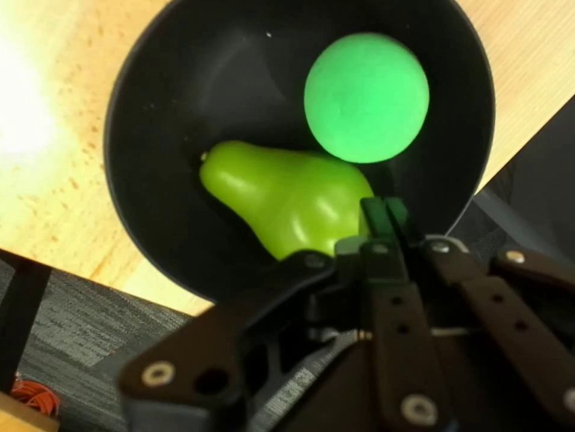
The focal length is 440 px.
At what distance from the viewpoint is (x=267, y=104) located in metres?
0.23

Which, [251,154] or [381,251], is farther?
[251,154]

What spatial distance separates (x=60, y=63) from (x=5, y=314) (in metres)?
0.73

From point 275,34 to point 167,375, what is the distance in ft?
0.58

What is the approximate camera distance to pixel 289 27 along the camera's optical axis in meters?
0.21

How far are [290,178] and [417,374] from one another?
15.6 cm

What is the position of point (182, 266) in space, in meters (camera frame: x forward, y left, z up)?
(0.219, 0.051, -0.024)

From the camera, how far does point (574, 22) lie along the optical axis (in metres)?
0.24

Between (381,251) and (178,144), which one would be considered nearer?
(381,251)

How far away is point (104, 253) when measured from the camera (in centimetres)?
28.1

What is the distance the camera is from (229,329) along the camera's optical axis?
3.73 inches

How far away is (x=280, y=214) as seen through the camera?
219 mm

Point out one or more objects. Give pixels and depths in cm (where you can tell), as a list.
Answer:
- green pear [290, 195]: 21.7 cm
- green ball [366, 98]

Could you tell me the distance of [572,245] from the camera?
101.0cm

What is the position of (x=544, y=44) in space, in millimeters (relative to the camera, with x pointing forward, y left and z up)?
(248, -152, 101)

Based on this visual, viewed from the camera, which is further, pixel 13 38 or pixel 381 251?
pixel 13 38

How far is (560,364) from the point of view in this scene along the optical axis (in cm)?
7.3

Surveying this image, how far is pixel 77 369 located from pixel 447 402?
163.5 cm
